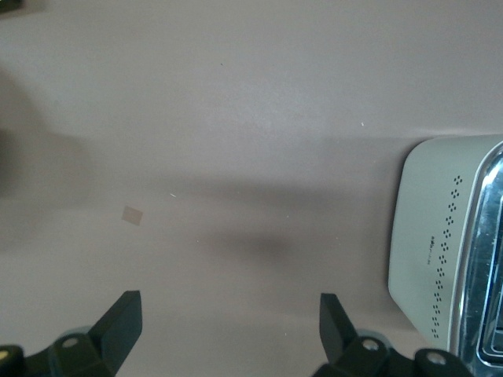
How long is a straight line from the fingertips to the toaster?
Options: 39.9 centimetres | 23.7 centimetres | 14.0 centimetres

23.7 centimetres

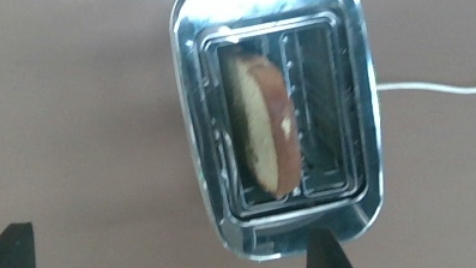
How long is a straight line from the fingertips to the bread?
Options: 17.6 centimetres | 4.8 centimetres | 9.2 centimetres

17.6 centimetres

